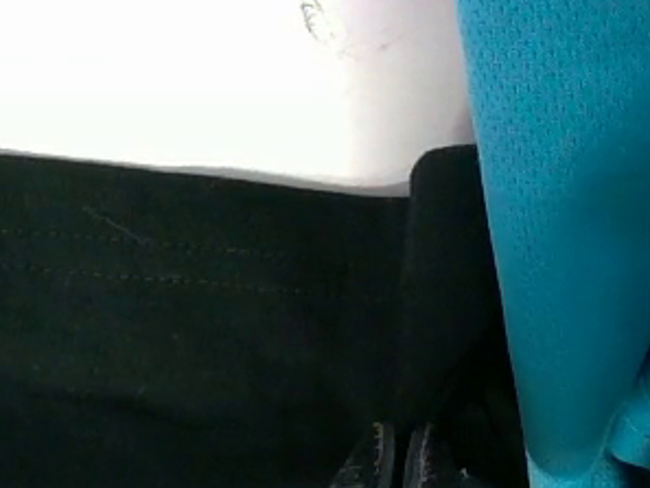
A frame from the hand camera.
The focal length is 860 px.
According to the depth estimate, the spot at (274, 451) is 7.4 inches from the camera.
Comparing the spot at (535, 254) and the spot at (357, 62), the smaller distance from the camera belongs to the spot at (535, 254).
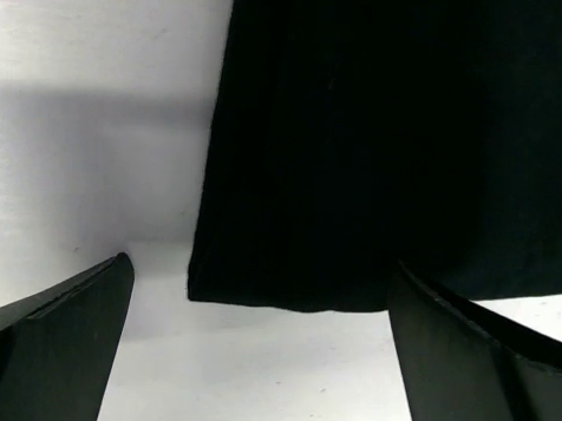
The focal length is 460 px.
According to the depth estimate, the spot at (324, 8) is 4.5 inches from the camera.
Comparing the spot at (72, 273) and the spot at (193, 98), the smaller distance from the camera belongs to the spot at (193, 98).
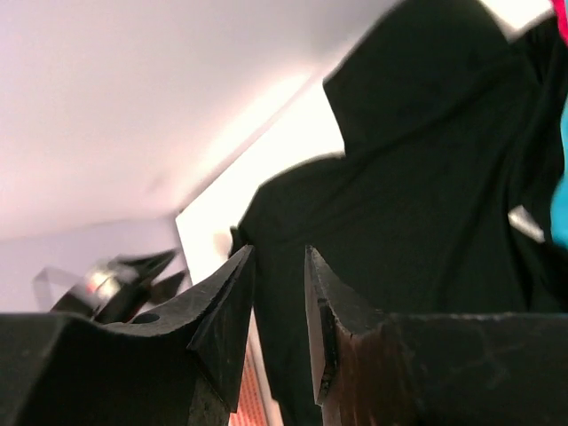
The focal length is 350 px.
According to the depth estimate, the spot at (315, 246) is 21.8 inches from the camera.
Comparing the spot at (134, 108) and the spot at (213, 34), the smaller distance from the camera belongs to the spot at (213, 34).
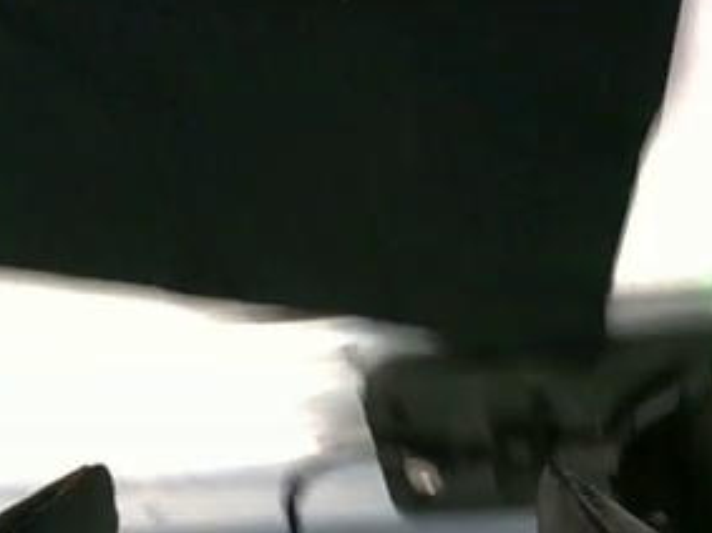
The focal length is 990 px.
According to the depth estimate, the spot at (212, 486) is 12.9 inches from the camera.
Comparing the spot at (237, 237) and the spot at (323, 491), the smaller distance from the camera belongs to the spot at (237, 237).
